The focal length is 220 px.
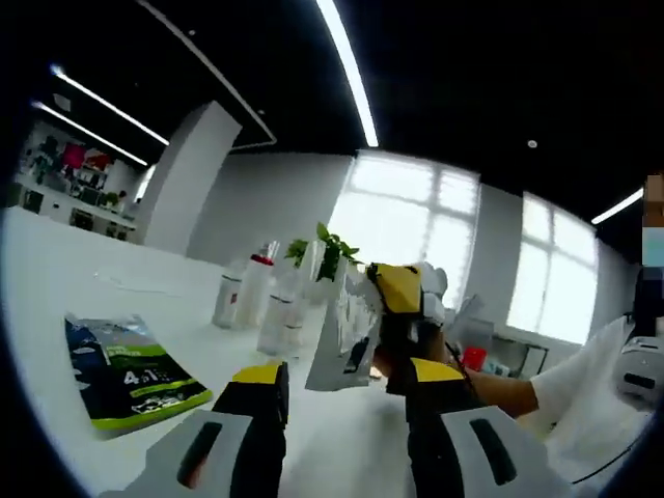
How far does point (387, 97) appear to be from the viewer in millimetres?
1797

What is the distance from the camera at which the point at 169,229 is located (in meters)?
1.932

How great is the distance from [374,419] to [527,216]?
292.3cm

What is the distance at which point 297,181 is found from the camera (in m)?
2.742

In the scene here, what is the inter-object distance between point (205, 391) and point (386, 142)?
2997mm

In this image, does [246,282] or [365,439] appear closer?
[365,439]

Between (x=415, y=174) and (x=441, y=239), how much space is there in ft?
2.839

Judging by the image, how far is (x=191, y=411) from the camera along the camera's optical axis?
0.342ft

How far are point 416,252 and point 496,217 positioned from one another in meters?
1.102

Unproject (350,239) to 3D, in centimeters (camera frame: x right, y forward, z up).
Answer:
(9.5, 245.5, 24.5)

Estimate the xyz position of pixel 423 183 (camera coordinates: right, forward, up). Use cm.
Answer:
(99.3, 240.5, 94.2)

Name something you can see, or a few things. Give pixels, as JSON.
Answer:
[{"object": "green sprig", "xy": [330, 250]}, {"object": "clear pouch", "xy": [348, 330]}, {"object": "white tabletop", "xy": [62, 270]}, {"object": "single green packet", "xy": [130, 374]}]

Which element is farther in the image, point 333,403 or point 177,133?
point 177,133

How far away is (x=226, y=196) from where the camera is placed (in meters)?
2.944

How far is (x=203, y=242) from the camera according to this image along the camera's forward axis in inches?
111.86

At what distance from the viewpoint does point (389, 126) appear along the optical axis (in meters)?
2.229

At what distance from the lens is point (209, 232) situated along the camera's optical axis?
285.6 centimetres

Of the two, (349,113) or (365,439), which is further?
(349,113)
